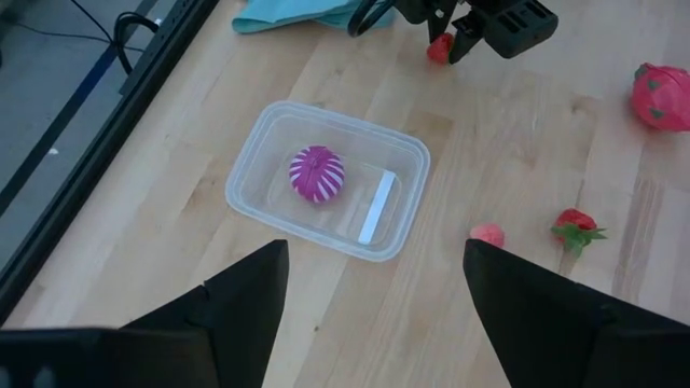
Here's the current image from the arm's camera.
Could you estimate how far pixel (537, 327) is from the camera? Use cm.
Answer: About 7.2 cm.
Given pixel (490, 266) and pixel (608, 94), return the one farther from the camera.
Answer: Pixel (608, 94).
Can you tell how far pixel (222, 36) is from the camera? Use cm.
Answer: About 44.9 cm.
